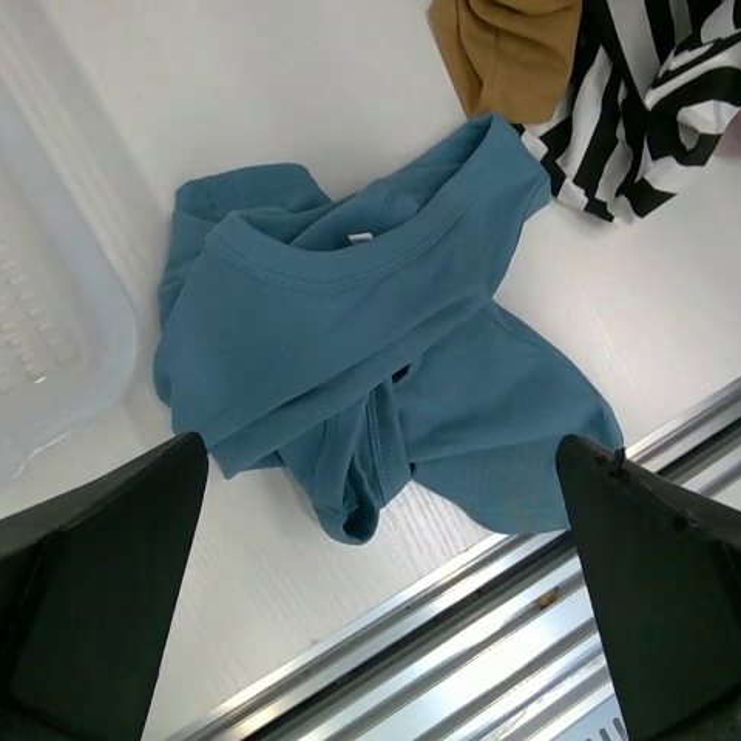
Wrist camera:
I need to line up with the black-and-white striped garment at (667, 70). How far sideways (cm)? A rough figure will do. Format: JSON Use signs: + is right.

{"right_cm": 16}

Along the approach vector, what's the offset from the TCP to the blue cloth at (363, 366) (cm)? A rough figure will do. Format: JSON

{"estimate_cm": 11}

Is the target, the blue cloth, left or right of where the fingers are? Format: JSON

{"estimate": "left"}

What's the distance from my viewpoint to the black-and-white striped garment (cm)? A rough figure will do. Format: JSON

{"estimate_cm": 34}

